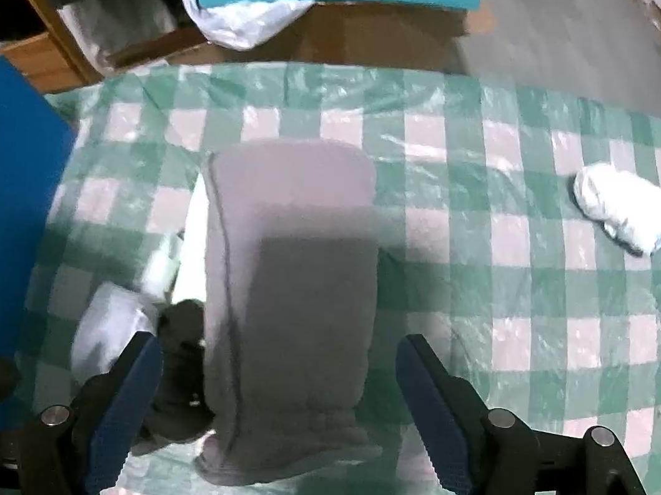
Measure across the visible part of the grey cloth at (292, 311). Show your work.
Real size ≈ 8.8 cm
Edge pixels: (205, 313), (374, 310)
Apparent size = sqrt((374 - 205)^2 + (313 - 310)^2) = 169 px
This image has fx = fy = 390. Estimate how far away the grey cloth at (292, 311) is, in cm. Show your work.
Distance from the camera = focal length * real size / apparent size = 390 * 8.8 / 169 = 20.3 cm
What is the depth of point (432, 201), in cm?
24.0
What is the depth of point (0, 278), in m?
0.222
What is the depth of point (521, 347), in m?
0.202
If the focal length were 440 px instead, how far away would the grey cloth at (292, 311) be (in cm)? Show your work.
Distance from the camera = focal length * real size / apparent size = 440 * 8.8 / 169 = 22.9 cm
